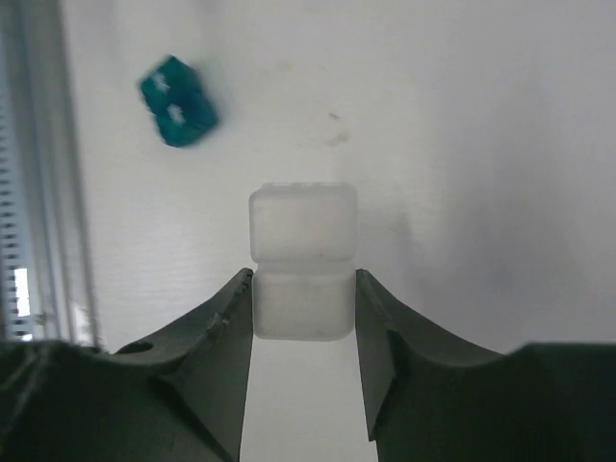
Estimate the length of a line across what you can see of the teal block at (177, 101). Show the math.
Physical span ≈ 6.0 cm
Edges: (158, 65), (198, 140)
Span in the image = √((198 − 158)² + (140 − 65)²) = 85 px
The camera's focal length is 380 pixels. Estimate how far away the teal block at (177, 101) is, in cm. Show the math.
Distance from the camera = focal length × physical span ÷ span in the image = 380 × 6.0 ÷ 85 = 26.8 cm
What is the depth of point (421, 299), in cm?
23.5
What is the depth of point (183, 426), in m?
0.06
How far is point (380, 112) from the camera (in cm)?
24.2
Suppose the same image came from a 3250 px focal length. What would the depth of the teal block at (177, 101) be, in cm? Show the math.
Distance from the camera = focal length × physical span ÷ span in the image = 3250 × 6.0 ÷ 85 = 229.4 cm
